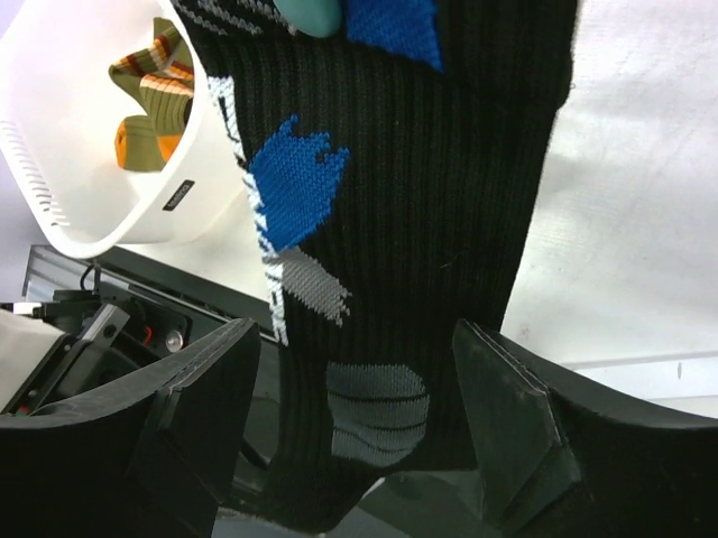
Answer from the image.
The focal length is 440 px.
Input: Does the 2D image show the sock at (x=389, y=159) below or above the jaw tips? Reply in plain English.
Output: In the 2D image, the sock at (x=389, y=159) is above the jaw tips.
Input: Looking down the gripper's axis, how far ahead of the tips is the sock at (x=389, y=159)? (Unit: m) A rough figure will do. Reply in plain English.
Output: That'd be 0.02 m.
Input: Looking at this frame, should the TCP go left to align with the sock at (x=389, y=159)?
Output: no
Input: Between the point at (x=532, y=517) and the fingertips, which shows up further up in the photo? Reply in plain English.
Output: The fingertips are further up in the photo.
